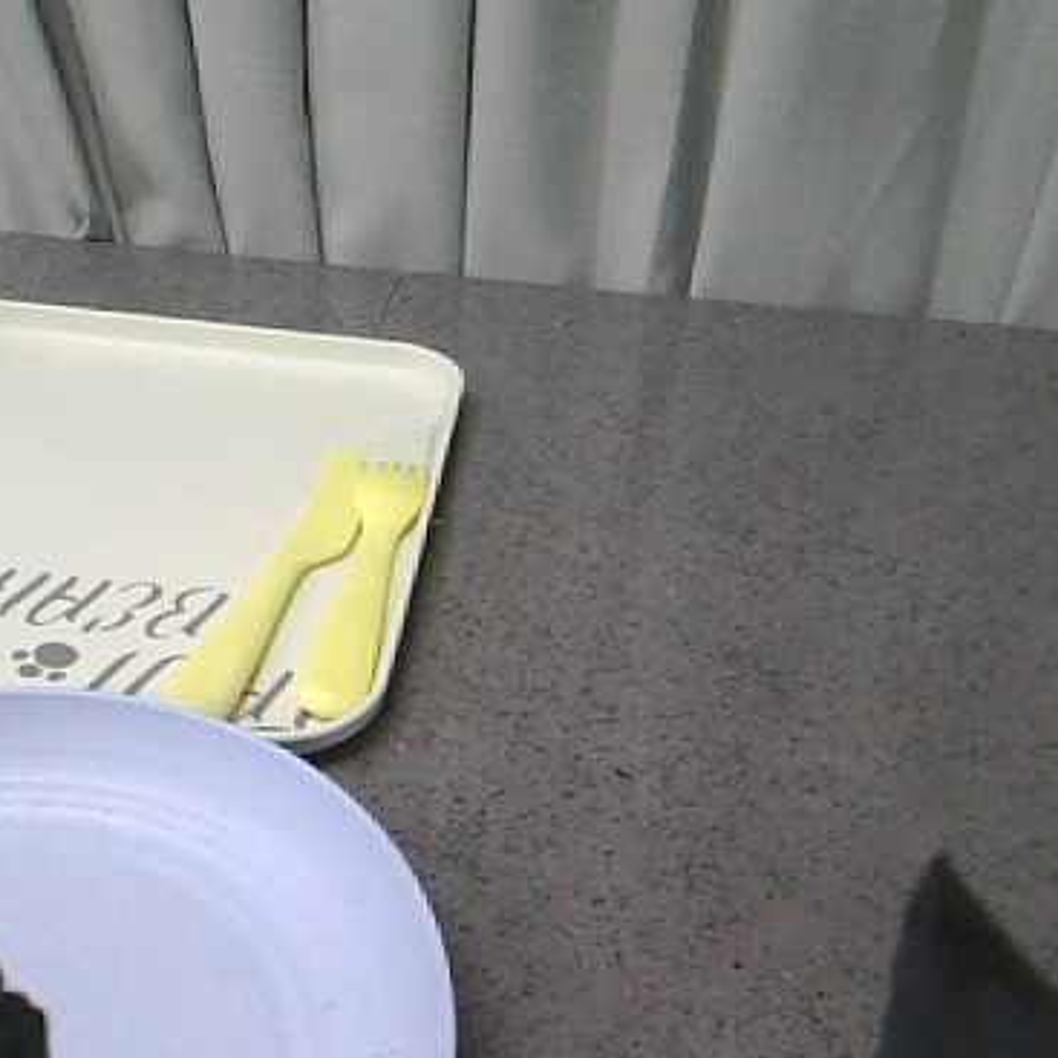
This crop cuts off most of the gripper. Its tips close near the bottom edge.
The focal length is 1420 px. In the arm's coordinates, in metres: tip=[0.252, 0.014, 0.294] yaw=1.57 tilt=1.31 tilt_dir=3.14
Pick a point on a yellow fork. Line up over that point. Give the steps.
Yellow fork: pixel (393, 491)
Going straight down, the gripper lands: below the picture
Gap right in the picture ≈ -0.015 m
Gap up in the picture ≈ 0.375 m
Picture right, in the arm's axes = (cos(yaw), sin(yaw)) = (cos(1.57), sin(1.57)) = (0.001, 1.000)
Picture up, in the arm's axes = (-sin(yaw), cos(yaw)) = (-1.000, 0.001)
Move = gap right * picture right + gap up * picture up = -0.015 * (0.001, 1.000) + 0.375 * (-1.000, 0.001) = (-0.375, -0.015) m
Target = tip + move = (0.252, 0.014) + (-0.375, -0.015) = (-0.123, -0.001) m
Distance to move = sqrt((-0.375)^2 + (-0.015)^2) = 0.375 m
Already lined up (within 0.02 m)? 0.375 >= 0.02, so no
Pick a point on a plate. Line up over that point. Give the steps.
Plate: pixel (220, 935)
Going straight down, the gripper lands: below the picture
Gap right in the picture ≈ -0.055 m
Gap up in the picture ≈ 0.172 m
Picture right, in the arm's axes = (cos(yaw), sin(yaw)) = (cos(1.57), sin(1.57)) = (0.001, 1.000)
Picture up, in the arm's axes = (-sin(yaw), cos(yaw)) = (-1.000, 0.001)
Move = gap right * picture right + gap up * picture up = -0.055 * (0.001, 1.000) + 0.172 * (-1.000, 0.001) = (-0.172, -0.055) m
Target = tip + move = (0.252, 0.014) + (-0.172, -0.055) = (0.080, -0.041) m
Distance to move = sqrt((-0.172)^2 + (-0.055)^2) = 0.181 m
Already lined up (within 0.02 m)? 0.181 >= 0.02, so no
